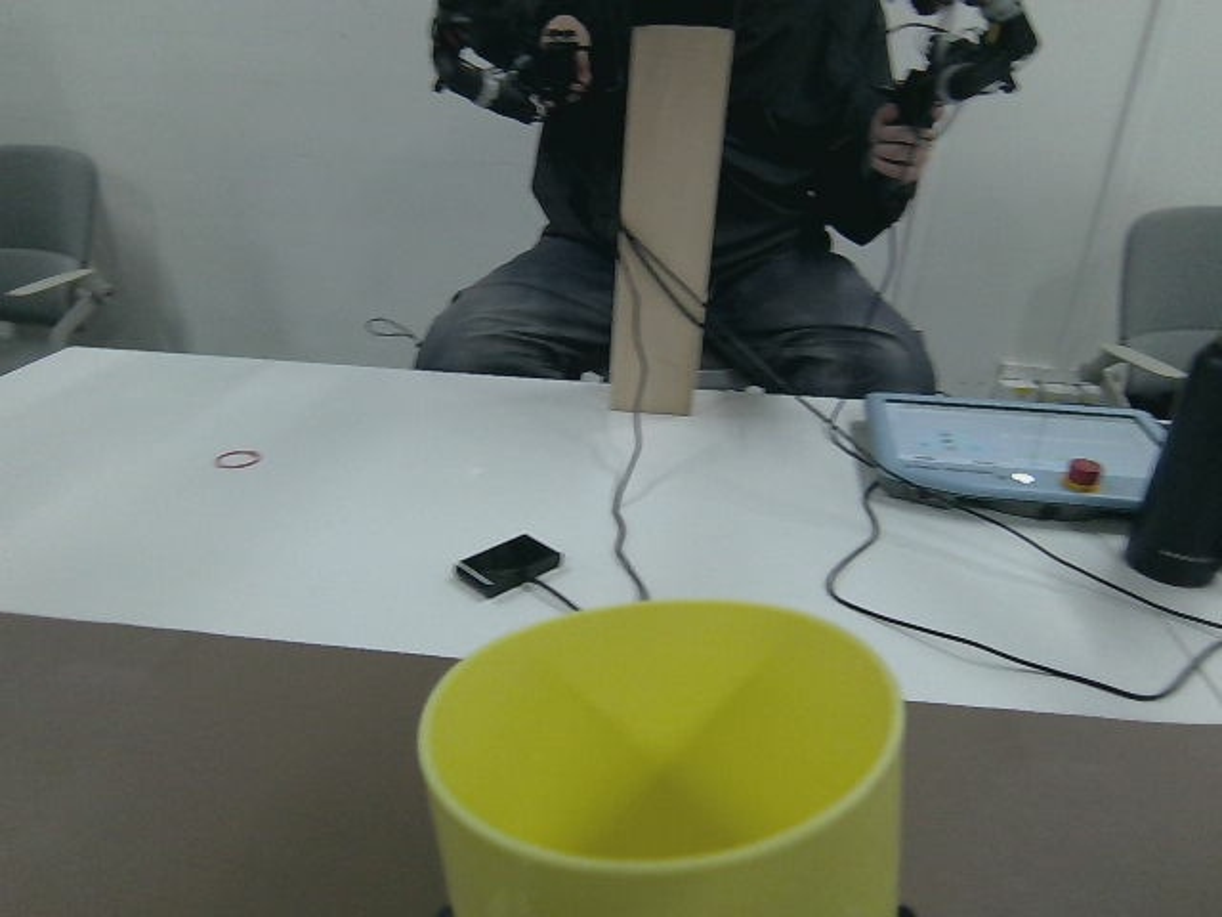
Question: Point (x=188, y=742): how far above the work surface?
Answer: 0.111 metres

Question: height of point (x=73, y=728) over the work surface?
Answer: 0.111 metres

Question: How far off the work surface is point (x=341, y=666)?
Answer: 0.109 metres

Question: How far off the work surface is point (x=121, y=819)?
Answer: 0.112 metres

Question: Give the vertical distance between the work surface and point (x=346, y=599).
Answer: 0.000 metres

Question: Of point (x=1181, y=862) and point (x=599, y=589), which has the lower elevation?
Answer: point (x=599, y=589)

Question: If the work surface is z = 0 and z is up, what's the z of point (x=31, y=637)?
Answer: 0.108 metres

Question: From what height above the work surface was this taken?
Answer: 0.383 metres

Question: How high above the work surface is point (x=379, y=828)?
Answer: 0.112 metres

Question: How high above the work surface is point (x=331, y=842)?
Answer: 0.112 metres

